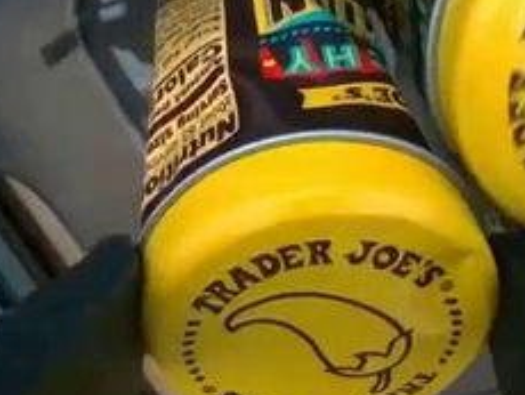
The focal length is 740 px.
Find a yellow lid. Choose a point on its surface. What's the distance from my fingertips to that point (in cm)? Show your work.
Where the fingertips would meet: at (314, 280), depth ≈ 11.0 cm
Yellow lid: at (318, 261), depth ≈ 8.5 cm
Ahead = object depth - fingertip depth = 8.5 - 11.0 = -2.5 cm
Right of the fingertips ≈ -0.2 cm
Down from the fingertips ≈ -0.6 cm
Total distance = √(ahead² + right² + down²) = √((-2.5)² + (-0.2)² + (-0.6)²) = 2.6 cm
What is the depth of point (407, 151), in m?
0.091
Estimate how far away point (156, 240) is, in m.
0.091
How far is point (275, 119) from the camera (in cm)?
9.4
